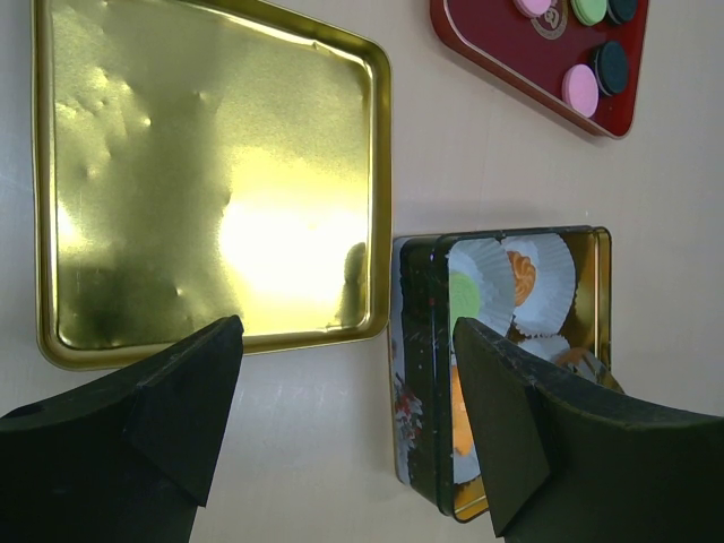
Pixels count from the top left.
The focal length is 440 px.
- With x growing to the right, is centre_x minus the orange swirl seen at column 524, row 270's x less than zero?
- yes
- If I flick the orange swirl sideways toward whichever left-or-right border of the image is closest, does it go right or left?
- right
